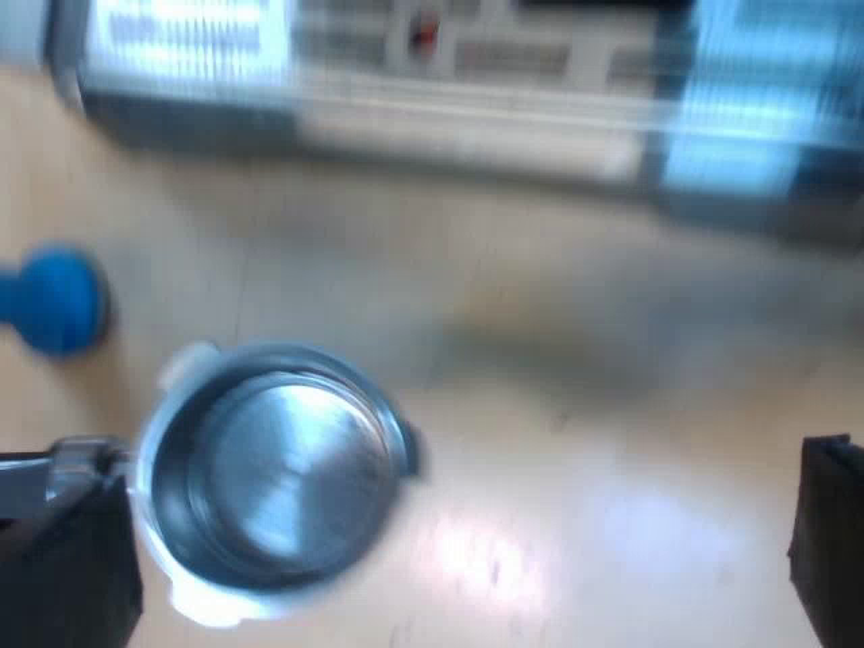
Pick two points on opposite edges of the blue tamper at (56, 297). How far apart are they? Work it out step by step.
Actual span ≈ 5.0 cm
Edge pixels: (56, 246), (56, 357)
Apparent span = 357 - 246 = 111 px
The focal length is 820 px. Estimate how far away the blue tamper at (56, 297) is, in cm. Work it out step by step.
Depth = focal length * actual span / apparent span = 820 * 5.0 / 111 = 36.9 cm
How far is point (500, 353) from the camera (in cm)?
31.3
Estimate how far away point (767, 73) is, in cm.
22.8
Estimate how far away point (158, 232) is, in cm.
37.2
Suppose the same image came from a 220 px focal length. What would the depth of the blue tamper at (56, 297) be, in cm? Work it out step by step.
Depth = focal length * actual span / apparent span = 220 * 5.0 / 111 = 9.9 cm
